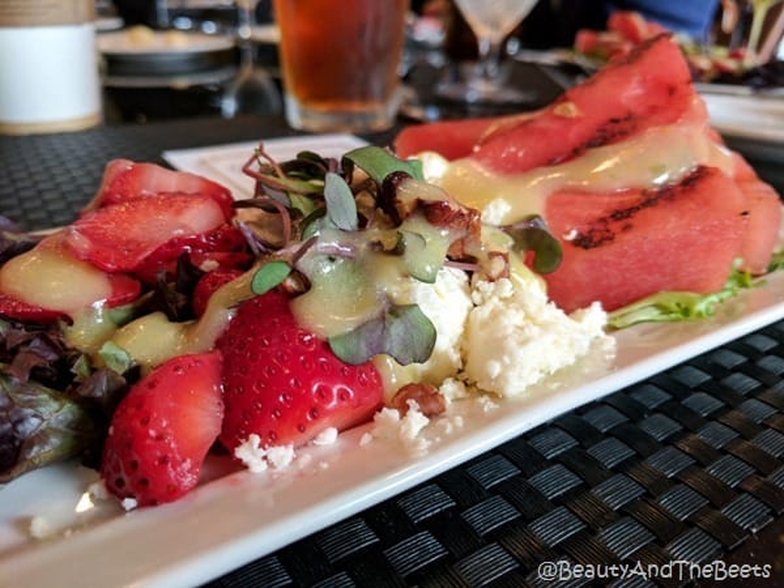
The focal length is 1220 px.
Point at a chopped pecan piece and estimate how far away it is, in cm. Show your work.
Location: (421, 397)
Opposite edges: (393, 397), (446, 401)
Size in pixels = √((446 − 393)² + (401 − 397)²) = 53 px
Physical size ≈ 1.1 cm
Distance = focal length × physical size / size in pixels = 1220 × 1.1 / 53 = 25.3 cm
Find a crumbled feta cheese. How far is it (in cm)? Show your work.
Location: (523, 335)
Opposite edges: (463, 346), (605, 319)
Size in pixels = √((605 − 463)² + (346 − 319)²) = 145 px
Physical size ≈ 3.3 cm
Distance = focal length × physical size / size in pixels = 1220 × 3.3 / 145 = 27.8 cm
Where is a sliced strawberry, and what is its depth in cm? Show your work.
Location: (288, 379)
Opposite edges: (218, 340), (363, 421)
Size in pixels = √((363 − 218)² + (421 − 340)²) = 166 px
Physical size ≈ 3.5 cm
Distance = focal length × physical size / size in pixels = 1220 × 3.5 / 166 = 25.7 cm
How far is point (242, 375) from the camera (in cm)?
25.4
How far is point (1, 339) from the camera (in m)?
0.258
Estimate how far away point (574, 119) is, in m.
0.354
